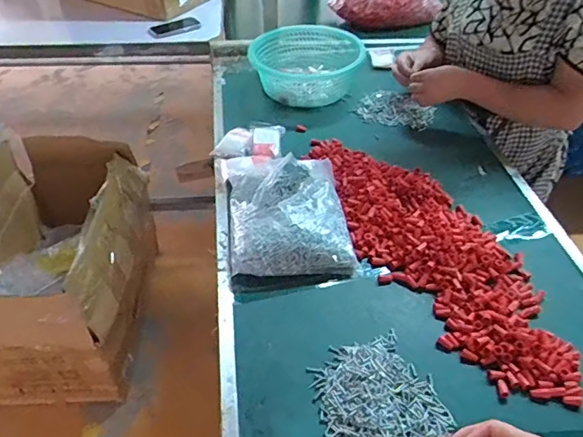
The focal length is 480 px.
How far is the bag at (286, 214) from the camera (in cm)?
84.2
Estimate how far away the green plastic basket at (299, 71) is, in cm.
119.7
